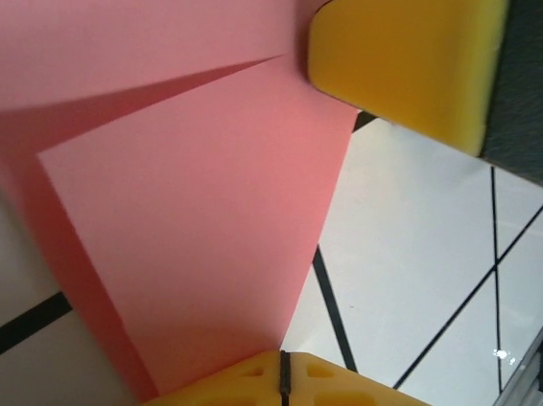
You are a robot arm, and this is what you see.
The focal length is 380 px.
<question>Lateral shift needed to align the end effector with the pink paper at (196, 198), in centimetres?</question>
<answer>1.8 centimetres to the left.</answer>
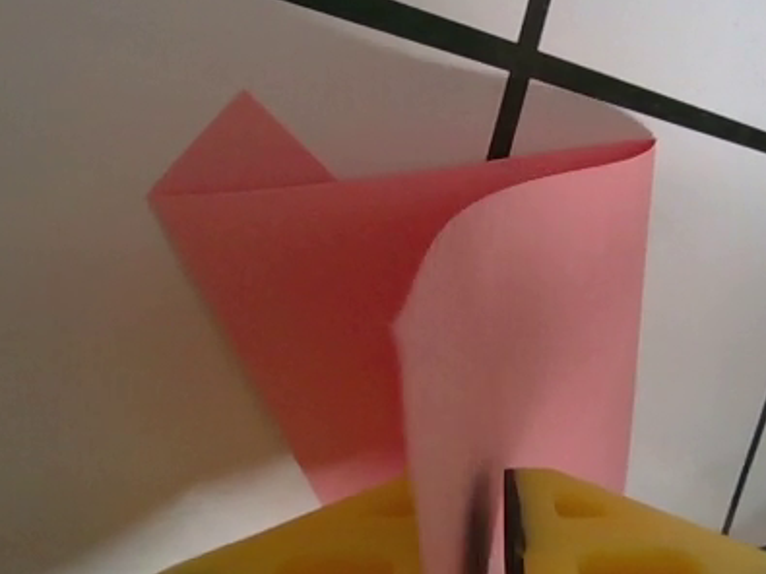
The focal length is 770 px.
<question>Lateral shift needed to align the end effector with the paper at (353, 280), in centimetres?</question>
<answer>1.7 centimetres to the left.</answer>
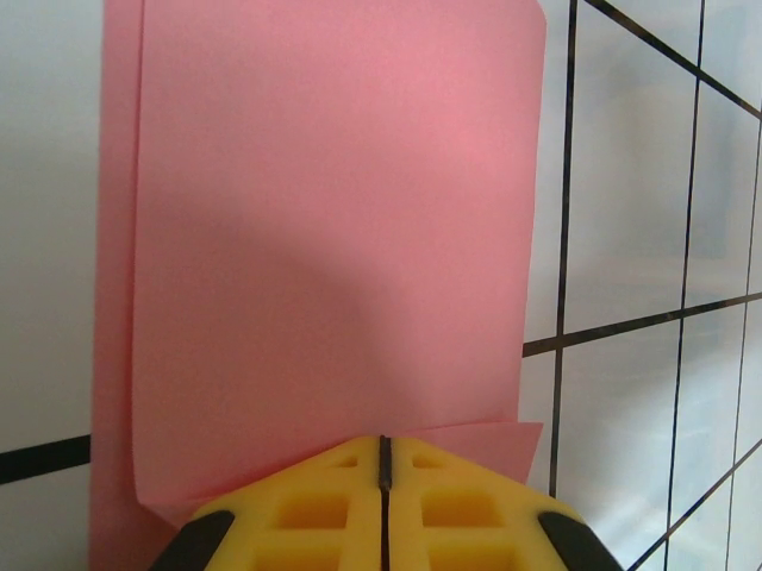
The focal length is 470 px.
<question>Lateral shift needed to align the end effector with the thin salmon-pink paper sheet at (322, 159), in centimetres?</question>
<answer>1.2 centimetres to the left.</answer>
